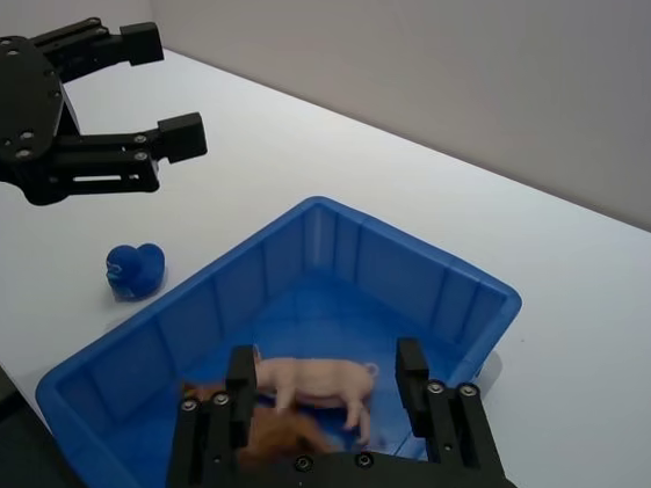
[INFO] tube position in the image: no tube visible
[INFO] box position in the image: [443, 299]
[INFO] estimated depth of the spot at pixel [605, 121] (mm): 450
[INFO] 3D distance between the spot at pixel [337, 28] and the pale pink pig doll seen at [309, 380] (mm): 473
